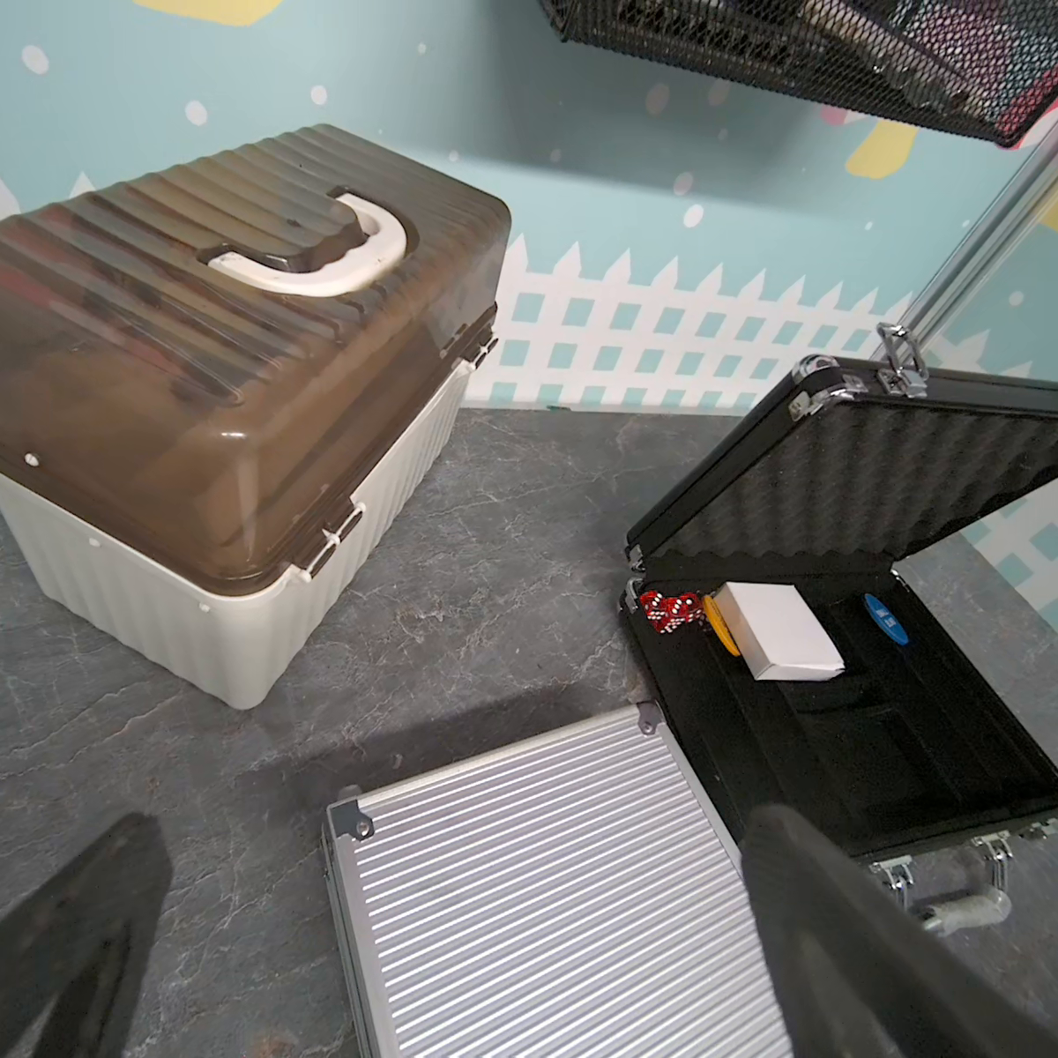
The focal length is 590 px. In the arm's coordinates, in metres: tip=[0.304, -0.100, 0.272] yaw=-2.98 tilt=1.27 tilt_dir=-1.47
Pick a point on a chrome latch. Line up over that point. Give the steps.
Chrome latch: at (905, 376)
Where the gripper would land: (336, 1049)
Gap right in the image ~ 0.251 m
Gap up in the image ~ 0.242 m
Image right, in the arm's axes = (cos(yaw), sin(yaw)) = (cos(-2.98), sin(-2.98)) = (-0.987, -0.161)
Image up, in the arm's axes = (-sin(yaw), cos(yaw)) = (0.161, -0.987)
Move = gap right * image right + gap up * image up = 0.251 * (-0.987, -0.161) + 0.242 * (0.161, -0.987) = (-0.209, -0.279) m
New position = tip + move = (0.304, -0.100) + (-0.209, -0.279) = (0.095, -0.379) m
Length of the move = sqrt((-0.209)**2 + (-0.279)**2) = 0.349 m
Lined up already (within 0.02 m)? 0.349 >= 0.02, so no
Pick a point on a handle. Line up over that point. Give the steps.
Handle: at (370, 258)
Where the gripper would land: (336, 1049)
Gap right in the image ~ -0.038 m (measured parallel to the ground, though from here the point appears right of the landing spot)
Gap up in the image ~ 0.289 m
Image right, in the arm's axes = (cos(yaw), sin(yaw)) = (cos(-2.98), sin(-2.98)) = (-0.987, -0.161)
Image up, in the arm's axes = (-sin(yaw), cos(yaw)) = (0.161, -0.987)
Move = gap right * image right + gap up * image up = -0.038 * (-0.987, -0.161) + 0.289 * (0.161, -0.987) = (0.084, -0.279) m
New position = tip + move = (0.304, -0.100) + (0.084, -0.279) = (0.388, -0.379) m
Length of the move = sqrt(0.084**2 + (-0.279)**2) = 0.291 m
Lined up already (within 0.02 m)? 0.291 >= 0.02, so no
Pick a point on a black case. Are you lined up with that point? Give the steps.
Black case: at (876, 453)
Where the gripper would land: (336, 1049)
Gap right in the image ~ 0.293 m
Gap up in the image ~ 0.263 m
Image right, in the arm's axes = (cos(yaw), sin(yaw)) = (cos(-2.98), sin(-2.98)) = (-0.987, -0.161)
Image up, in the arm's axes = (-sin(yaw), cos(yaw)) = (0.161, -0.987)
Move = gap right * image right + gap up * image up = 0.293 * (-0.987, -0.161) + 0.263 * (0.161, -0.987) = (-0.247, -0.307) m
New position = tip + move = (0.304, -0.100) + (-0.247, -0.307) = (0.057, -0.407) m
Length of the move = sqrt((-0.247)**2 + (-0.307)**2) = 0.394 m
Lined up (within 0.02 m)? 0.394 >= 0.02, so no
